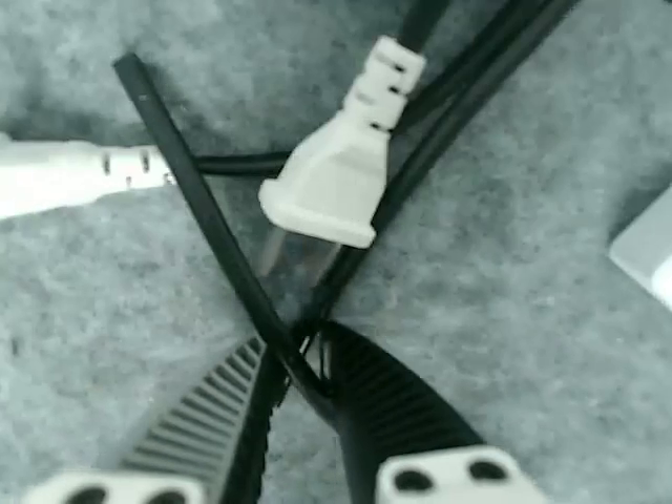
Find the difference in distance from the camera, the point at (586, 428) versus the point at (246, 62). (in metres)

about 0.039 metres

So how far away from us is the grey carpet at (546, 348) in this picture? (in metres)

about 0.125 metres

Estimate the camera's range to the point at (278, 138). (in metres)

about 0.103 metres

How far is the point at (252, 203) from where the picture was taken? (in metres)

about 0.108 metres

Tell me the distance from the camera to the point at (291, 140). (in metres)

about 0.103 metres

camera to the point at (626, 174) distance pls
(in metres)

about 0.108 metres

